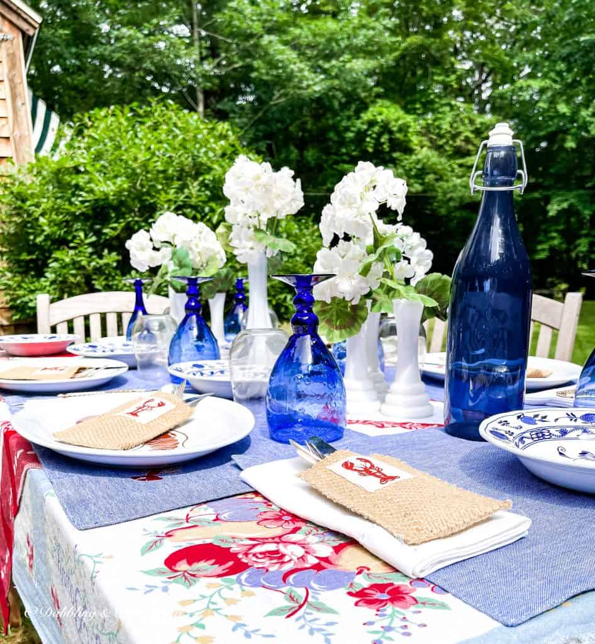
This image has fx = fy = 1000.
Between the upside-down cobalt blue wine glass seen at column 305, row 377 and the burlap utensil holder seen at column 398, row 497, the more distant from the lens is the upside-down cobalt blue wine glass.
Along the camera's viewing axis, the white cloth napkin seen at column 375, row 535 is 739 mm out.
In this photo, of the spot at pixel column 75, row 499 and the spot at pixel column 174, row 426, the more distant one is the spot at pixel column 174, row 426.
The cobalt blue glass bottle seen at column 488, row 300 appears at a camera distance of 987 mm.
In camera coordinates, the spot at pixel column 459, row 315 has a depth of 1004 mm.
